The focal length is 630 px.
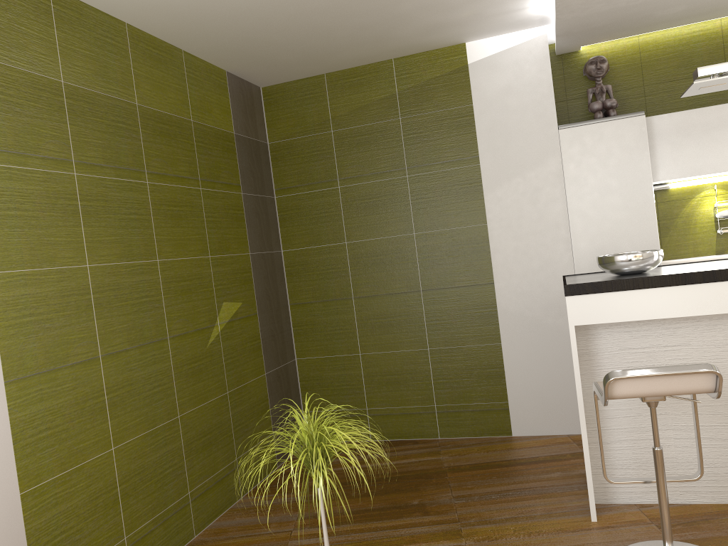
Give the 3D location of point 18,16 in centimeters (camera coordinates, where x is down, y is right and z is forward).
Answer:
(-106, -143, 261)

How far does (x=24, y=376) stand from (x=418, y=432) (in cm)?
287

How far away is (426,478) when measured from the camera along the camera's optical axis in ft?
12.6

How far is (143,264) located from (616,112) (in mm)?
3172

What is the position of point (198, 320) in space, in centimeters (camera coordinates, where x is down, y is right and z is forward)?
(28, -95, 364)

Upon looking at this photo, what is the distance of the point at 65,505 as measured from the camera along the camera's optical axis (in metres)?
2.57

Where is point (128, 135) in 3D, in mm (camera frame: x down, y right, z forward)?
(-702, -1202, 3216)

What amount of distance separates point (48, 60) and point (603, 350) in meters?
2.90

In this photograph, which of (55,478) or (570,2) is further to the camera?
(570,2)

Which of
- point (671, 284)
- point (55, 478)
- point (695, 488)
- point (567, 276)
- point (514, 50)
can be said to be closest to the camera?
point (55, 478)

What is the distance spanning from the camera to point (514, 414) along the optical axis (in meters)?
4.40

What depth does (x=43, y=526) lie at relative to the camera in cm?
245

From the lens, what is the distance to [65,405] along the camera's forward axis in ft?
8.61

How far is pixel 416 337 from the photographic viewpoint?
457 cm

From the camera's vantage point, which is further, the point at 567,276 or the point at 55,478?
the point at 567,276

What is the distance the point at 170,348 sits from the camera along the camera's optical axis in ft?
11.0

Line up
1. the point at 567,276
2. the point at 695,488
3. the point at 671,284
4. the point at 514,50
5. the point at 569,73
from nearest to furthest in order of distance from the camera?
the point at 671,284, the point at 695,488, the point at 567,276, the point at 514,50, the point at 569,73

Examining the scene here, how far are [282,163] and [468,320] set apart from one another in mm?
1823

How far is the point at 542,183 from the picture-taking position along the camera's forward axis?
4.25 meters

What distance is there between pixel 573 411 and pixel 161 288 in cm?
280

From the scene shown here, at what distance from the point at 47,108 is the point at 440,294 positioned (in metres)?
2.75

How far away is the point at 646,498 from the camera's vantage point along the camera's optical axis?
10.2 ft
